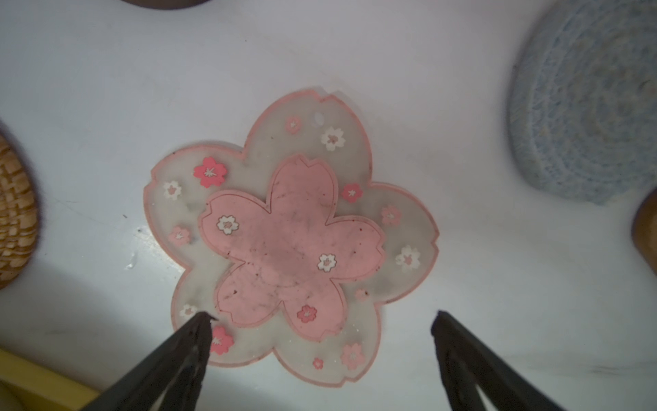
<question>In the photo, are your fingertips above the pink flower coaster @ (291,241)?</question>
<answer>no</answer>
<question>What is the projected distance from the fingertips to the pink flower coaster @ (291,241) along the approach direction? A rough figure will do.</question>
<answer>4 centimeters</answer>
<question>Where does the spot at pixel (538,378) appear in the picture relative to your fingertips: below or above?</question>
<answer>below</answer>
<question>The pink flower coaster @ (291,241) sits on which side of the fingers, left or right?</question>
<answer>left</answer>
